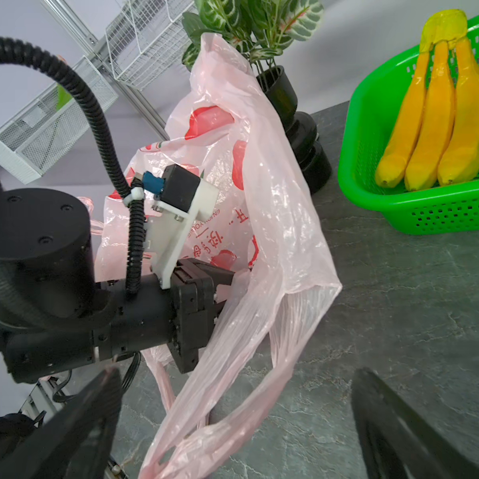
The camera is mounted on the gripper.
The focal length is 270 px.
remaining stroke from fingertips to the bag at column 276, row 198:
3.7 in
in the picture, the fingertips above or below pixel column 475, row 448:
above
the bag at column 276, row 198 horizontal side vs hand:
right
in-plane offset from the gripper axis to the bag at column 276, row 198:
right by 1.0 in / up by 1.3 in
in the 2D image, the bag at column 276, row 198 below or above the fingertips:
above
